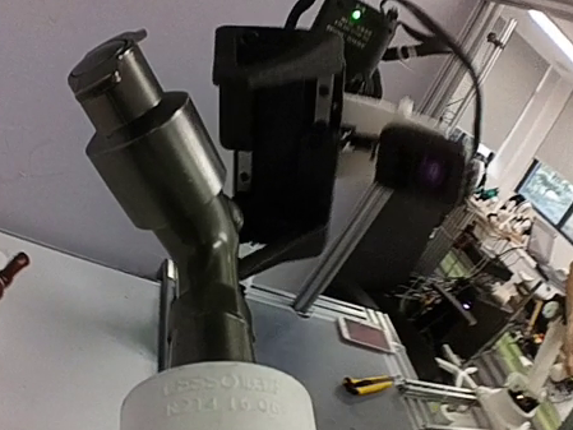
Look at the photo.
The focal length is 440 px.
Q1. So how far is the spot at pixel [101, 429] from the spot at pixel [114, 342], in inches?
A1. 6.3 in

Q2. Say the depth of the spot at pixel [326, 252]. I need it in inches.
A2. 34.9 in

Q3. From where this photo was taken, how far away is the spot at pixel [480, 26], in inches?
A3. 26.1 in

Q4. is the spot at pixel [470, 211] nearer to camera compared to the spot at pixel [101, 429]
A4. no

Q5. Judging from the image, how far is the spot at pixel [326, 252] from the spot at pixel [480, 26], in inches?
A5. 20.8 in

Q6. How far is the spot at pixel [54, 70] located from the spot at pixel [564, 142], in inches?
A6. 239.9 in

